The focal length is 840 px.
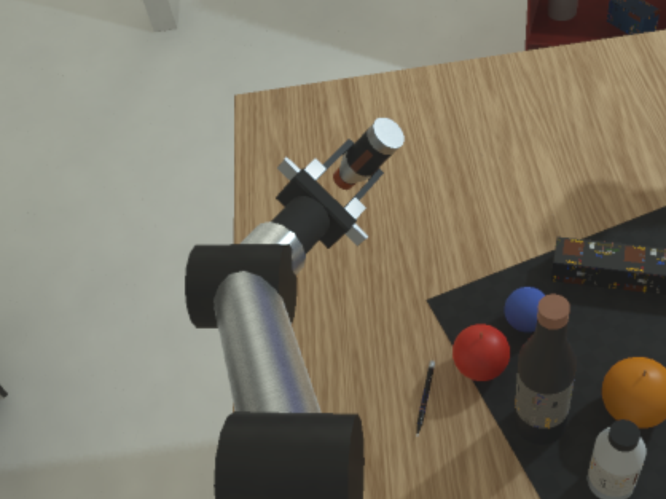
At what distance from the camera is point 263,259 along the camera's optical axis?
836 mm

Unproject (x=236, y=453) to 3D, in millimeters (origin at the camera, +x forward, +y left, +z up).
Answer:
(591, 68, -144)

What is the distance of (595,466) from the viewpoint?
0.885 m

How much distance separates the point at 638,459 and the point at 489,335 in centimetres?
22.4

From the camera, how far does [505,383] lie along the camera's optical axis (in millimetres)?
1025

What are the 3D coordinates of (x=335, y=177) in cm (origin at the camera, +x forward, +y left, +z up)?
(108.3, -0.3, 9.1)

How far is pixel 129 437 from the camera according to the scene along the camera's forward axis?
213.6cm

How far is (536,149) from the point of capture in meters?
1.276

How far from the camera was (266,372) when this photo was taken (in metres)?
0.681

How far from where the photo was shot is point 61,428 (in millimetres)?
2182

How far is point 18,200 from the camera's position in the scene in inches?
108.87
